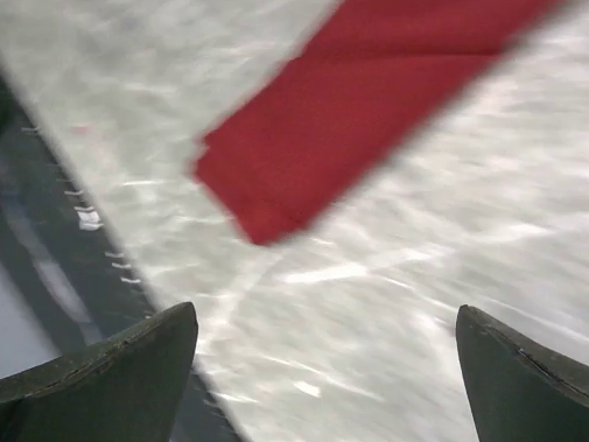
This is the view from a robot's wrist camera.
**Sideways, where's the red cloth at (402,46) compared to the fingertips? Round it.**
right: 4cm

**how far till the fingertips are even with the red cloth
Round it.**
~17cm

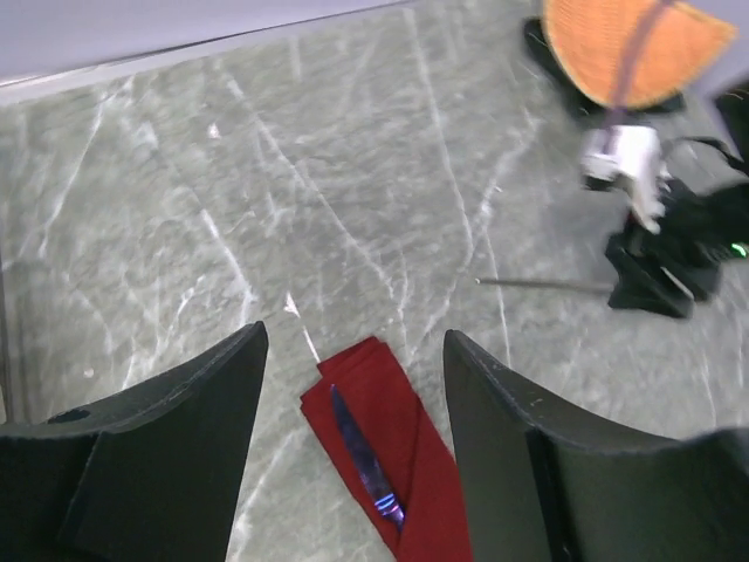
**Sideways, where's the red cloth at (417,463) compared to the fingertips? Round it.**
right: 4cm

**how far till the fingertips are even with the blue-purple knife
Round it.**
~3cm

